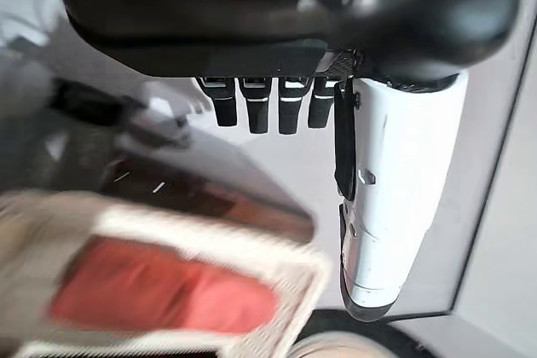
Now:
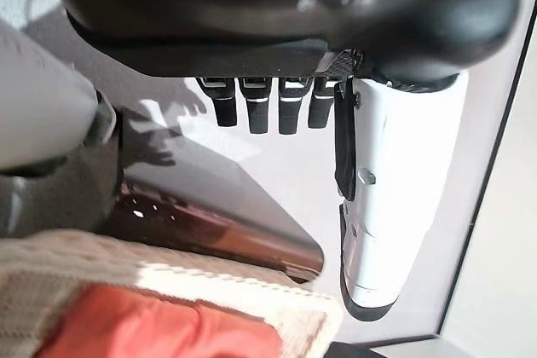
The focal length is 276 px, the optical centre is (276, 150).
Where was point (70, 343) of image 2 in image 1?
[85, 276]
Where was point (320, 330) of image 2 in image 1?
[311, 282]
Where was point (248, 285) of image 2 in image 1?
[236, 235]
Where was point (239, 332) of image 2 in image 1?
[236, 282]
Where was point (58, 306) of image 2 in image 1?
[76, 252]
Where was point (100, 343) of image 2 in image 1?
[110, 278]
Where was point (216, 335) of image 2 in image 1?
[213, 282]
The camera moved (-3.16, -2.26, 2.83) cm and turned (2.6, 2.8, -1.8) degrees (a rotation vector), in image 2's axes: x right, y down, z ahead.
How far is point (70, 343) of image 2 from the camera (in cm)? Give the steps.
Match in image 1: (85, 276)
Lens distortion: small
Corrected for the turn = (85, 276) rotated by (-2.6, -2.8, 1.8) degrees = (55, 290)
Disparity in y = 290 - 343 = -53 px
Pixels from centre = 290 - 150 = 140 px
Depth = (focal length * move down - pixels from centre * move ahead) / disparity = (276 * (-2.26) - 140 * 2.83) / (-53) = (-623.76 - 396.2) / (-53) = -1019.96 / (-53) = 19.2 cm
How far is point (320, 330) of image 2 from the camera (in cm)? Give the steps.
Match in image 1: (311, 282)
Lens distortion: small
Corrected for the turn = (311, 282) rotated by (-2.6, -2.8, 1.8) degrees = (294, 298)
Disparity in y = 298 - 330 = -32 px
Pixels from centre = 298 - 150 = 148 px
Depth = (focal length * move down - pixels from centre * move ahead) / disparity = (276 * (-2.26) - 148 * 2.83) / (-32) = (-623.76 - 418.84) / (-32) = -1042.6 / (-32) = 32.6 cm
